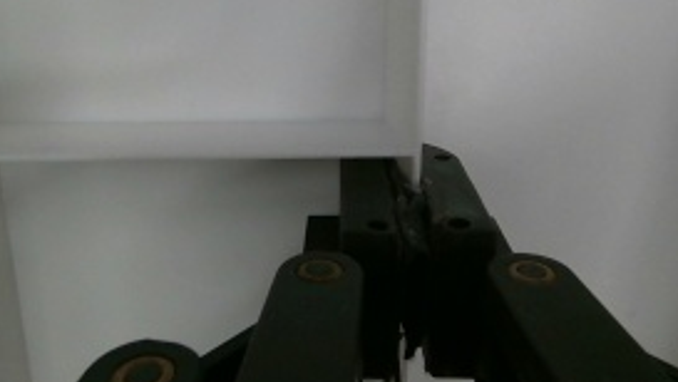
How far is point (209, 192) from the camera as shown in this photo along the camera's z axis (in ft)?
0.497

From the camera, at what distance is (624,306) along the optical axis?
0.559 ft

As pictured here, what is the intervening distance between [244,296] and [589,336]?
0.375 feet

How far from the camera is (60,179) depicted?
14.8 centimetres

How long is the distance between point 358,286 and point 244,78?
0.295ft

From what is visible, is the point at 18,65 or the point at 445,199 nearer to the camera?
the point at 445,199

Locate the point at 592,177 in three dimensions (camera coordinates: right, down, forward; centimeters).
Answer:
(7.5, -0.4, 15.7)

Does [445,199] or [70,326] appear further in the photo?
[70,326]

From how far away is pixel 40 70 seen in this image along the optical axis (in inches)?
5.44

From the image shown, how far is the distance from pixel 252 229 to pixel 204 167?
0.072ft

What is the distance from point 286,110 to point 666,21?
0.108 metres

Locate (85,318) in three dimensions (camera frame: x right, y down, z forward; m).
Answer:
(-0.074, 0.037, 0.160)

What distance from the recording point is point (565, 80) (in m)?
0.148

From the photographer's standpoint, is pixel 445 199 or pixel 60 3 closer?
pixel 445 199

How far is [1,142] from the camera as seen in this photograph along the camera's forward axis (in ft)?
0.349

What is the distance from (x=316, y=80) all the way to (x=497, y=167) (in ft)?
0.189

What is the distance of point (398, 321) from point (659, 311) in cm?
13.0

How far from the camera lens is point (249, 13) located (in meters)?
0.140

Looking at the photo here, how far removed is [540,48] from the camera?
0.145 m

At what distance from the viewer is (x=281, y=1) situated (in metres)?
0.139

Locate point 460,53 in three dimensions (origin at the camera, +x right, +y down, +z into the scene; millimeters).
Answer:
(33, -38, 144)
